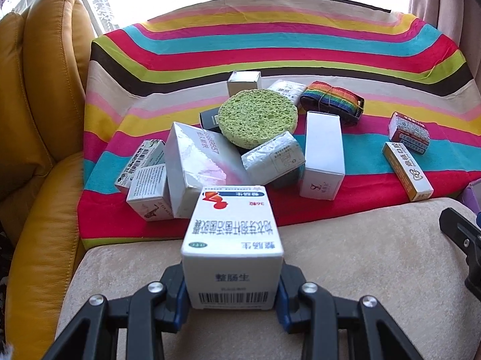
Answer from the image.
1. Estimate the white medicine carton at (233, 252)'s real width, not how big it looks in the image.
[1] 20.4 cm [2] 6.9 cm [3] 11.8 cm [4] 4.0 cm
[4] 4.0 cm
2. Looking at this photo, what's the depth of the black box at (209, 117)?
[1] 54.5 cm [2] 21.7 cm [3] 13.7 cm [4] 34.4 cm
[2] 21.7 cm
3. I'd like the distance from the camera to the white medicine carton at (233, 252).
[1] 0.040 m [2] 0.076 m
[2] 0.076 m
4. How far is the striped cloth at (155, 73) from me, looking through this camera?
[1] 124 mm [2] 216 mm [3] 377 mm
[3] 377 mm
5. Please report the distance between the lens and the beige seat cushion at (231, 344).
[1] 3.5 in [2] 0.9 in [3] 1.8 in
[1] 3.5 in
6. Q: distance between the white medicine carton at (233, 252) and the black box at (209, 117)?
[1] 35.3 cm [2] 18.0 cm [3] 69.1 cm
[2] 18.0 cm
